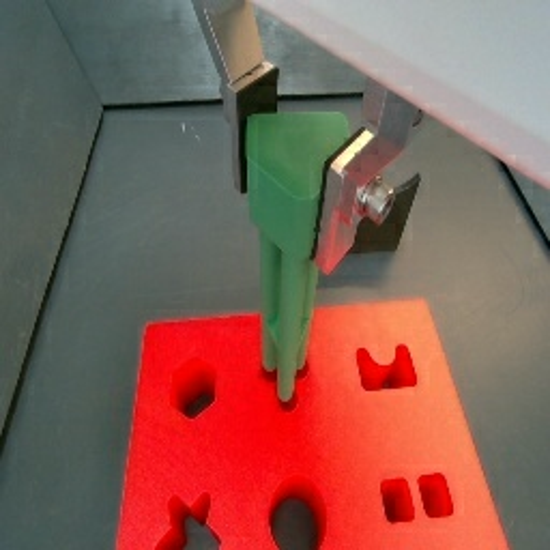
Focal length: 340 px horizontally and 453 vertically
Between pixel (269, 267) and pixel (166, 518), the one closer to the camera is pixel (269, 267).
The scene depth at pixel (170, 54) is four hundred sixty millimetres.
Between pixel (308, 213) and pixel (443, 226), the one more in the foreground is pixel (308, 213).
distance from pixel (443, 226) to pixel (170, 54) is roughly three hundred ninety-one millimetres
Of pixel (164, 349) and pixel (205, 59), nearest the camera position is pixel (164, 349).
